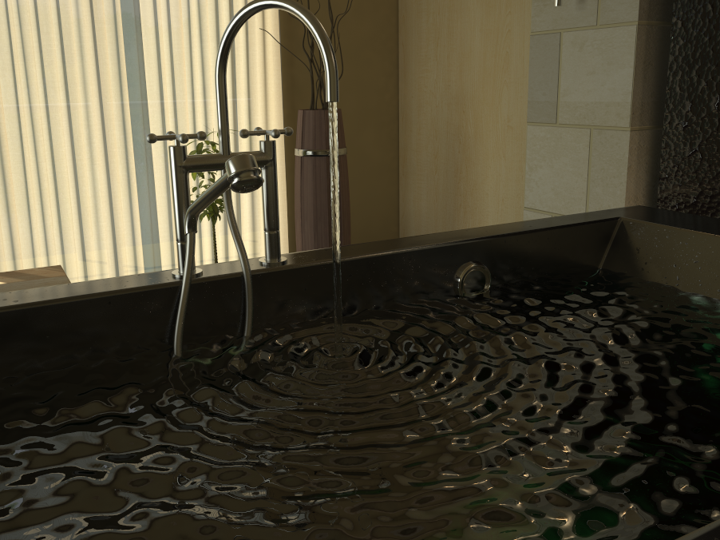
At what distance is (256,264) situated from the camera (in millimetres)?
1314

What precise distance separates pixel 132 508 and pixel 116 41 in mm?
2763

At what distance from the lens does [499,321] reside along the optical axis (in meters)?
1.32

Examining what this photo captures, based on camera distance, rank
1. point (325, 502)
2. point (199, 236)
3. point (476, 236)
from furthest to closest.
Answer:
point (199, 236)
point (476, 236)
point (325, 502)

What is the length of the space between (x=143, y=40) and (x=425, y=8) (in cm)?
139

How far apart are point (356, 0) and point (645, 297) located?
2677 mm

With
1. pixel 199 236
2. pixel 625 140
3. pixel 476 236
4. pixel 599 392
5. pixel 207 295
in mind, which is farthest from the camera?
pixel 199 236

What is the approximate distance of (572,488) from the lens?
0.78 meters

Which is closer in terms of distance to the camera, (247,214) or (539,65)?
(539,65)

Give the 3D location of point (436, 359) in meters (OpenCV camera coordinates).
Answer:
(0.13, 0.15, 1.17)

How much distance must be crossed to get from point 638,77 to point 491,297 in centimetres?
108

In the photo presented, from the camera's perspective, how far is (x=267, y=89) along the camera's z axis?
136 inches

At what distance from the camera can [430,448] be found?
2.85ft

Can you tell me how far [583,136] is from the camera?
232 centimetres

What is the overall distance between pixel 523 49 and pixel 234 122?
1388mm

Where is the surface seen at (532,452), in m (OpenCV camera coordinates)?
(0.21, 0.22, 0.86)

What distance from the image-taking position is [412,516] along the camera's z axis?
737 millimetres

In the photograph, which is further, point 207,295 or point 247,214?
point 247,214

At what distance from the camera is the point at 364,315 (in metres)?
1.39

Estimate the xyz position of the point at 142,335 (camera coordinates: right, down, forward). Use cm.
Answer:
(-37, 11, 119)

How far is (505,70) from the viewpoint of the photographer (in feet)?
10.1

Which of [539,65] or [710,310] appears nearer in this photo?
[710,310]

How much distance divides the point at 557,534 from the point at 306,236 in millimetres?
2317
